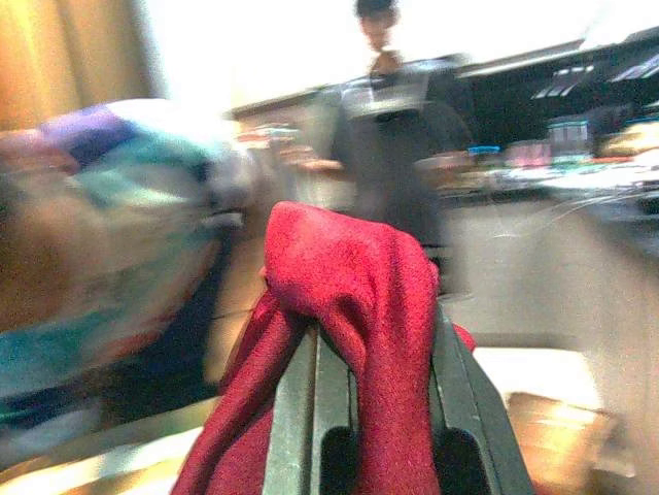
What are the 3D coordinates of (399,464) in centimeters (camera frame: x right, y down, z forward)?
(1.1, 3.5, 6.5)

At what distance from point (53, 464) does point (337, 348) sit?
17.84 inches

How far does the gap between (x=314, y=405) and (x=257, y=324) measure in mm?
31

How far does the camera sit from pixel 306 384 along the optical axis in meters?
0.071

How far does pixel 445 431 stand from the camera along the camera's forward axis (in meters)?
0.066

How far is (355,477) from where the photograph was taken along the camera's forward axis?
6.6 cm

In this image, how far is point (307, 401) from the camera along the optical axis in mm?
68

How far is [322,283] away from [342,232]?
0.017m

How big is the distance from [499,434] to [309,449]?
3.0 cm

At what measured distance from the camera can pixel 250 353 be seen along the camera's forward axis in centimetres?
9.1

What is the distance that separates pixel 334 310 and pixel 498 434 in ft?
0.109

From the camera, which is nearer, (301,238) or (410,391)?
(410,391)

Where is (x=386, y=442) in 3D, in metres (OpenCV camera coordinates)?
(0.009, 0.032, 0.066)

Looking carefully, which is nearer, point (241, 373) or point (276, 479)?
point (276, 479)

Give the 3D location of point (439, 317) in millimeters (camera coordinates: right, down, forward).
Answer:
(21, 15, 81)

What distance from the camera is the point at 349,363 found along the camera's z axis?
0.239 feet

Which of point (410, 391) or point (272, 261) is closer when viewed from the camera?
point (410, 391)

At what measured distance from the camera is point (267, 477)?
6.3cm

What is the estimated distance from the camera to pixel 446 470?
0.215 feet

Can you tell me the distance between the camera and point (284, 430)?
0.066 meters
